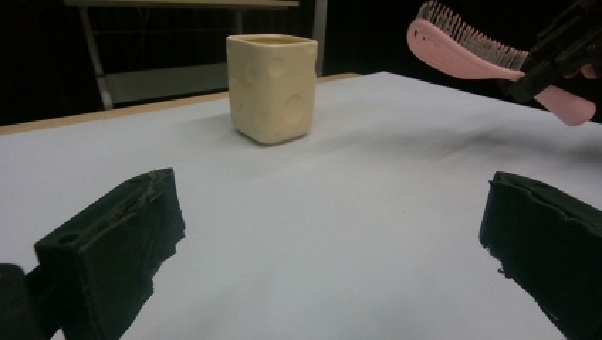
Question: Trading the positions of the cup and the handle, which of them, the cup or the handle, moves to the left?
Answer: the handle

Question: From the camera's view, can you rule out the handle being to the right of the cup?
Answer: no

